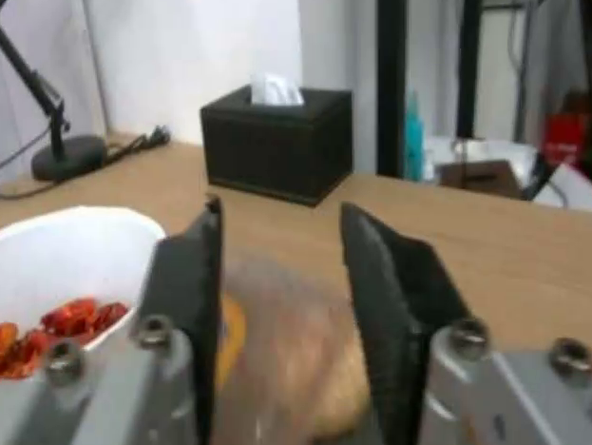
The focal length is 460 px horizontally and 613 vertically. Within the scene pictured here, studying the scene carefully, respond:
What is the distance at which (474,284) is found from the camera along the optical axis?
0.483 meters

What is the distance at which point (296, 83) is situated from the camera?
2.524 feet

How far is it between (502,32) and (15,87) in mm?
1531

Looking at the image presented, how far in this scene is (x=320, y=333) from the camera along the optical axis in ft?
1.139

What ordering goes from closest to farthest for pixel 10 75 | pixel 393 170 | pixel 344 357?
pixel 344 357, pixel 393 170, pixel 10 75

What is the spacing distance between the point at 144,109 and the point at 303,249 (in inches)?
22.21

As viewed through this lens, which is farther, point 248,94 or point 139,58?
point 139,58

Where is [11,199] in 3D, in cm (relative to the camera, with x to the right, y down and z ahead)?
(-49.8, -3.2, 76.2)

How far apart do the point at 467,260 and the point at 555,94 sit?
85.70 inches

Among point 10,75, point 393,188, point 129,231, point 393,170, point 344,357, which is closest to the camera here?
point 344,357

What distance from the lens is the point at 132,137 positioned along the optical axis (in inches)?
39.32

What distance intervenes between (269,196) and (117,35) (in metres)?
0.498

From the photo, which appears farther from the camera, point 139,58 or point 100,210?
point 139,58

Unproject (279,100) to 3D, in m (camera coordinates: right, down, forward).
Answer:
(-0.026, -0.140, 0.707)

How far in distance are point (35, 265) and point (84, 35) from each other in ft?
2.171

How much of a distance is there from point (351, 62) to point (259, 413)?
0.660m

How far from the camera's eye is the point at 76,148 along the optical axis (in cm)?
86.3

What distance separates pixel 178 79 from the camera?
89.2cm

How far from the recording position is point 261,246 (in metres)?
0.577

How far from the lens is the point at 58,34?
98.3 cm

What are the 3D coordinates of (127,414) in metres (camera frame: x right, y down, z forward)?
(-0.024, 0.020, 0.063)

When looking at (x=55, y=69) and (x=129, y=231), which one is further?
(x=55, y=69)

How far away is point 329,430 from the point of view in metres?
0.335
